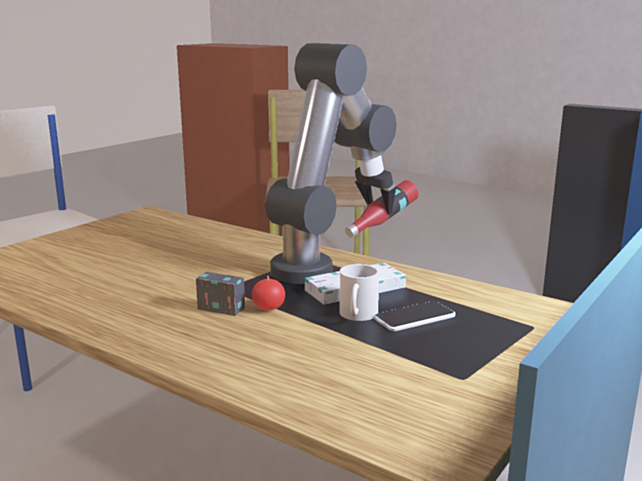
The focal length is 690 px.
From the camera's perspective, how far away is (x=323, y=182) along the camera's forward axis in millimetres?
1514

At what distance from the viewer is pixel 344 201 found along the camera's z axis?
2.76 meters

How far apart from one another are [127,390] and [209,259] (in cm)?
81.0

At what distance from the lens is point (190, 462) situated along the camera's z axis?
1.90 metres

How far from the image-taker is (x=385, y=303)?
1.43m

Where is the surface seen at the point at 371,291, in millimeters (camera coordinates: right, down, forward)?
(99, 99, 1334)

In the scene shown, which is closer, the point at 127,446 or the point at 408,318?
the point at 408,318

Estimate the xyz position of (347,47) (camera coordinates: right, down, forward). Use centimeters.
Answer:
(5.5, -40.5, 144.9)

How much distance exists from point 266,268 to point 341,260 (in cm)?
18.4

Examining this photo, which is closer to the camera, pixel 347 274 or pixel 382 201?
pixel 347 274

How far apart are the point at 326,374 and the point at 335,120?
59.7 cm

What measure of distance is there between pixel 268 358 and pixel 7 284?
69.0 centimetres

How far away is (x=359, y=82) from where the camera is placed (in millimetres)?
1506

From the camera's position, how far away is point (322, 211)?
150.1 cm

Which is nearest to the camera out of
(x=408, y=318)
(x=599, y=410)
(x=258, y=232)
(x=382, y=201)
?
(x=599, y=410)

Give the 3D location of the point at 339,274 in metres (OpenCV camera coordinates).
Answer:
(0.039, 0.074, 1.499)

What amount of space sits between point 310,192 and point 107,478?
0.98 meters

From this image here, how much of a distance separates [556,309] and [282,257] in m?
0.60

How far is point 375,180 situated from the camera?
1.69 m

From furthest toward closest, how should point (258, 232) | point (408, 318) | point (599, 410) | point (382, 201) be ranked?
point (258, 232)
point (382, 201)
point (408, 318)
point (599, 410)

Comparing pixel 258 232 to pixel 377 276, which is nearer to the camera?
pixel 377 276

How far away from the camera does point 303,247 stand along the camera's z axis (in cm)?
152.0

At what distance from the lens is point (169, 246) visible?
1.77 m
